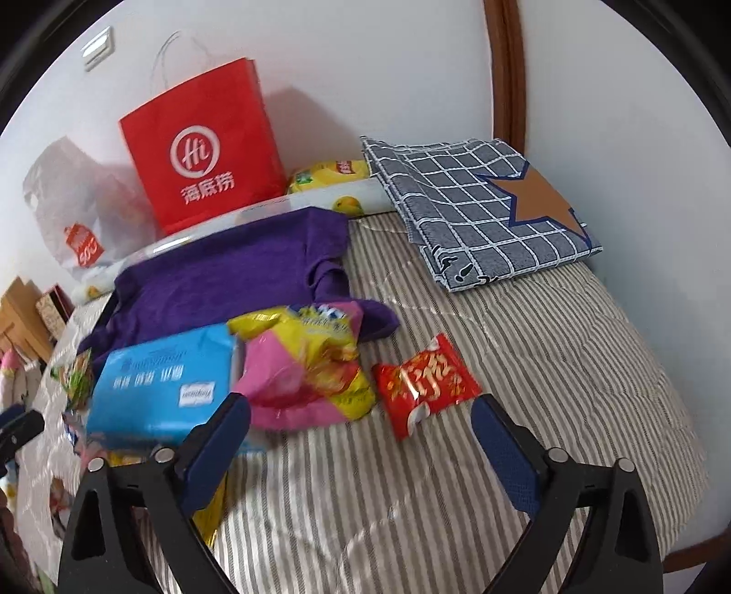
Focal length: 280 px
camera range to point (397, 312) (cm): 25.5
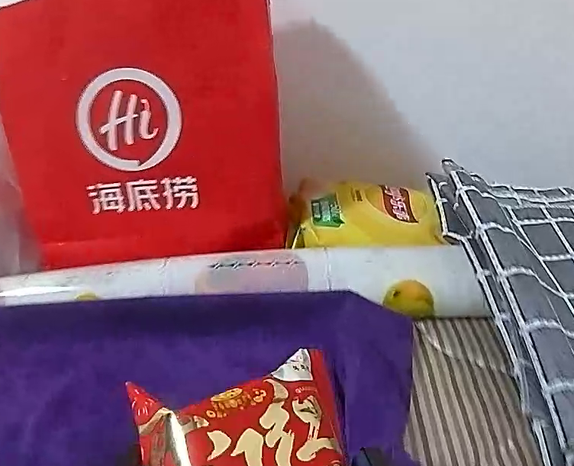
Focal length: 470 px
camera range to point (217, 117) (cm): 33.7
